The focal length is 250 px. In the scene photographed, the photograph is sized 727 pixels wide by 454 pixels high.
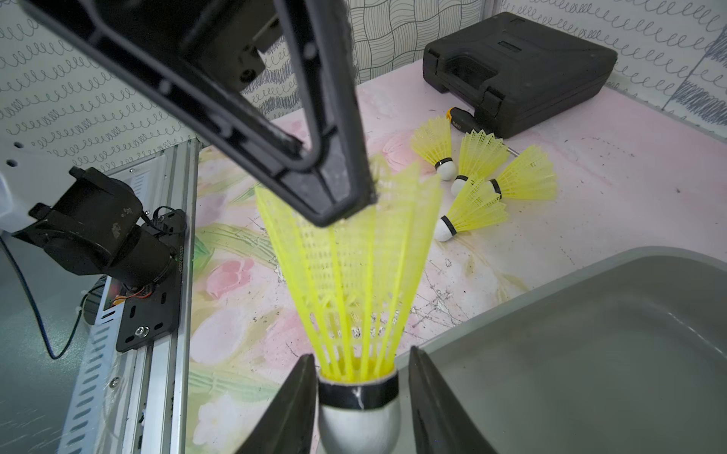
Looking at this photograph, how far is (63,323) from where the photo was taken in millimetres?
341

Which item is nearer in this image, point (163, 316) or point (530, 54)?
point (163, 316)

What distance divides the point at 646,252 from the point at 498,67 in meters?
0.30

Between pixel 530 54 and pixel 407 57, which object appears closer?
pixel 530 54

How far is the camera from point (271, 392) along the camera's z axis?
25.7 centimetres

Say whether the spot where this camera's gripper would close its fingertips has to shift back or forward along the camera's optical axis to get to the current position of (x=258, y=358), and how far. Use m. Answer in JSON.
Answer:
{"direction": "forward", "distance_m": 0.182}

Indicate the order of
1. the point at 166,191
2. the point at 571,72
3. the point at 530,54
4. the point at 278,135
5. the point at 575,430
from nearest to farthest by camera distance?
the point at 278,135
the point at 575,430
the point at 571,72
the point at 530,54
the point at 166,191

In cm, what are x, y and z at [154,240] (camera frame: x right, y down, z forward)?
(-27.1, 2.3, 33.5)

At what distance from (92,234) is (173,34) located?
11.40 inches

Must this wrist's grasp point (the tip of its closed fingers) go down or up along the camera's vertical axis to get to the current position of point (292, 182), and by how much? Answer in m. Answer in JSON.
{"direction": "up", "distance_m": 0.060}

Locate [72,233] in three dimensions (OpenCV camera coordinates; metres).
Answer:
(-0.268, 0.010, 0.237)

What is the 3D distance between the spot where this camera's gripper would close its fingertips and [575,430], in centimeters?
22.6

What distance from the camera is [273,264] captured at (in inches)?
13.43

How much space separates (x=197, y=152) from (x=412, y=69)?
48.8cm

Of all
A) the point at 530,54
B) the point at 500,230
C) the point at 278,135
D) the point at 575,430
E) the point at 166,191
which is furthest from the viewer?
the point at 166,191

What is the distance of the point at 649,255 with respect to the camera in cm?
20.5

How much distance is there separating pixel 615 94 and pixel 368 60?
45.4 centimetres

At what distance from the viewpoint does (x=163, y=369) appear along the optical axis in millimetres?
289

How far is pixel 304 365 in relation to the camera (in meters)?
0.09

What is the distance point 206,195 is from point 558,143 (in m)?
0.57

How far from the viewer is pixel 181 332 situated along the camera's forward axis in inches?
12.18

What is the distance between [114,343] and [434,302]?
38.9cm

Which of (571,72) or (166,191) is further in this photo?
(166,191)

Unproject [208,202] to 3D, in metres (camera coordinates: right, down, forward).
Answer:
(-0.258, -0.032, 0.435)

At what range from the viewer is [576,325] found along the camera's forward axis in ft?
0.78

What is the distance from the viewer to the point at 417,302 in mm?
280

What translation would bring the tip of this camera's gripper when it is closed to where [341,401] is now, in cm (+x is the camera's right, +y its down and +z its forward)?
(-0.6, 0.0, -1.8)
